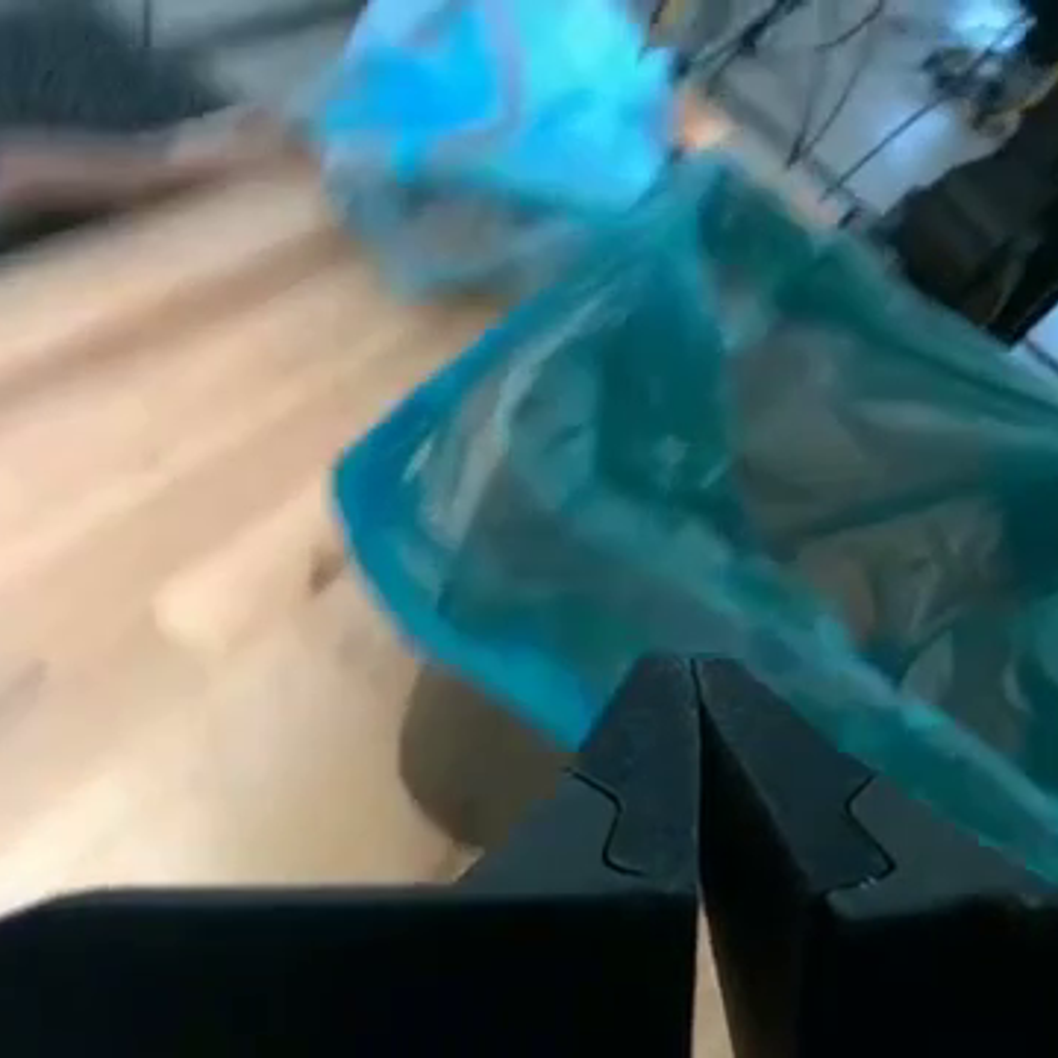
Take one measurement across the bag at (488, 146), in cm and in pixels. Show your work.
Real span ≈ 21.1 cm
Edge pixels: (318, 146), (668, 146)
Span in pixels = 668 − 318 = 350 px
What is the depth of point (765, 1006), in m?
0.074
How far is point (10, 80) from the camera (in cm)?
80.2
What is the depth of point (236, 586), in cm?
43.2
